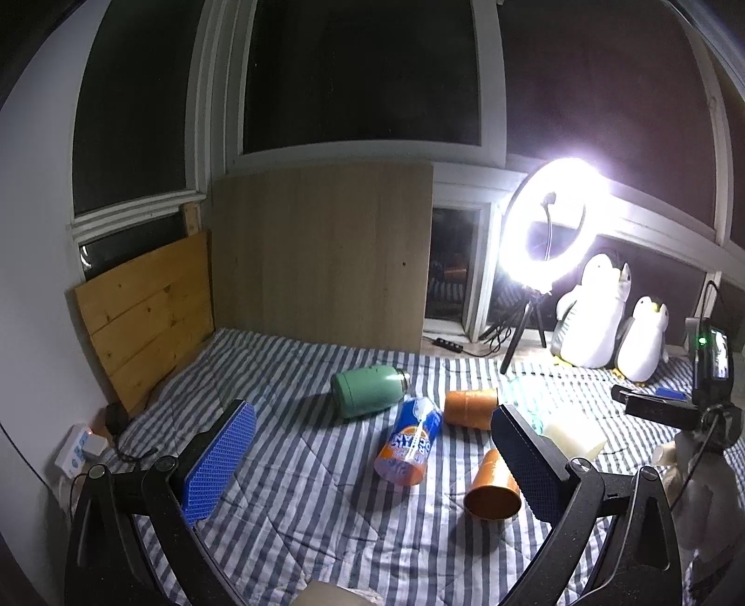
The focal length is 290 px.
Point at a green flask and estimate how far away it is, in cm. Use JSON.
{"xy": [370, 389], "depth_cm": 44.3}
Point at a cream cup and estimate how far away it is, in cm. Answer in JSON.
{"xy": [573, 435], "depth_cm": 32.3}
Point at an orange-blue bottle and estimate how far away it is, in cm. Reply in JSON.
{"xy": [409, 441], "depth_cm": 34.4}
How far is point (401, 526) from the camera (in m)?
0.282
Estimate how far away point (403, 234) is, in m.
0.573
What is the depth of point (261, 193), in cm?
61.1
